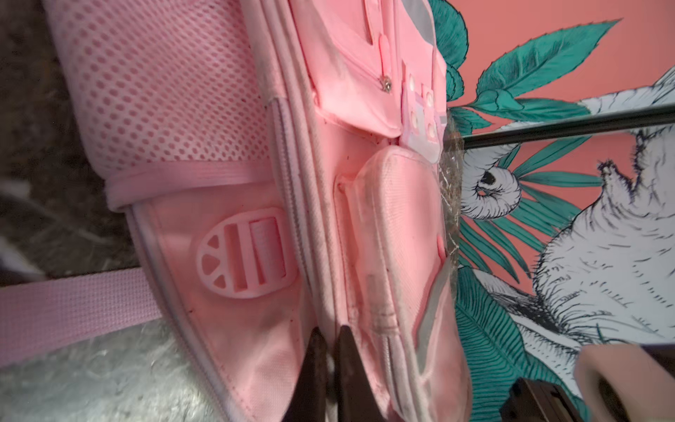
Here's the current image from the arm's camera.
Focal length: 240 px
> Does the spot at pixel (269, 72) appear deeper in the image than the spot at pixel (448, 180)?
No
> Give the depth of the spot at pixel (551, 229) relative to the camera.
0.609 m
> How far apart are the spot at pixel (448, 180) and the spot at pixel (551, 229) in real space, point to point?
0.311 m
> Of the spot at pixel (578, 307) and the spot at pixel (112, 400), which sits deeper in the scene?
The spot at pixel (578, 307)
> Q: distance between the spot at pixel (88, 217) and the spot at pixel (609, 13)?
0.676 m
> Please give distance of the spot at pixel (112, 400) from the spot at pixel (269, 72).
0.160 m
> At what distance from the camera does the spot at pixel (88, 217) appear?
0.108 m
